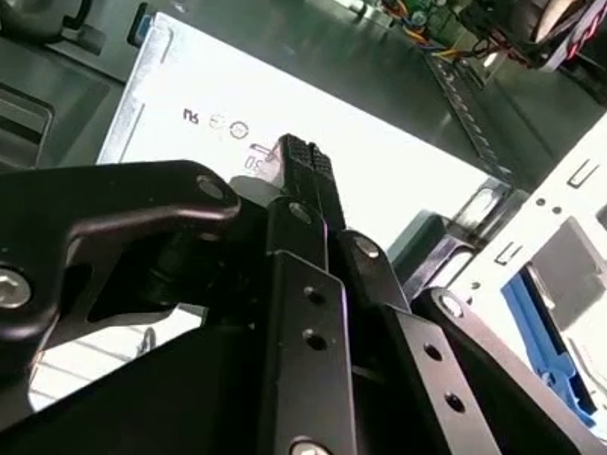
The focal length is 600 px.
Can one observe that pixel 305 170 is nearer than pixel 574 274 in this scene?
Yes

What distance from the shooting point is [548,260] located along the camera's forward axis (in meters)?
0.320

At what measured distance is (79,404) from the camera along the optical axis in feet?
0.221

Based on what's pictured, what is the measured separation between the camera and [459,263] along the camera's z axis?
8.91 inches

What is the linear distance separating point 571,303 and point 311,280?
227mm

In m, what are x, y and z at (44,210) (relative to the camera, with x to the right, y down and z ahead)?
(-0.037, -0.002, 0.084)

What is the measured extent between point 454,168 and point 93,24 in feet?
0.746

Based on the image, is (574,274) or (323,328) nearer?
(323,328)

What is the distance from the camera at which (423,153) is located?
21.4 centimetres

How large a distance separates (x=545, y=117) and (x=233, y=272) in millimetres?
179

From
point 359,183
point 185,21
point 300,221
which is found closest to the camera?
point 300,221

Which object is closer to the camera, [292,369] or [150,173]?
[292,369]

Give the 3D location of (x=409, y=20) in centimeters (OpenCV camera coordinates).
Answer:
(5.7, -11.2, 32.4)

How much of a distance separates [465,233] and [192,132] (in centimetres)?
10.7

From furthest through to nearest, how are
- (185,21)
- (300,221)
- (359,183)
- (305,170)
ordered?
(359,183) > (185,21) > (305,170) > (300,221)

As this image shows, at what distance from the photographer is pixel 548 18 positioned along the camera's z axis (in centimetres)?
22.7

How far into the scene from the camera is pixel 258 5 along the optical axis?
0.244 metres

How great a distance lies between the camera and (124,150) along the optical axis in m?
0.212

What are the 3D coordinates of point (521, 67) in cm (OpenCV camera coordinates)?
(10.0, -7.4, 28.0)

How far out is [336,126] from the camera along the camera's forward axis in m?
0.208

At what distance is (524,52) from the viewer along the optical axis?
0.693ft

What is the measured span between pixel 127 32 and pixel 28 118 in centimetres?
14.5

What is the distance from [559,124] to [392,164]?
69mm
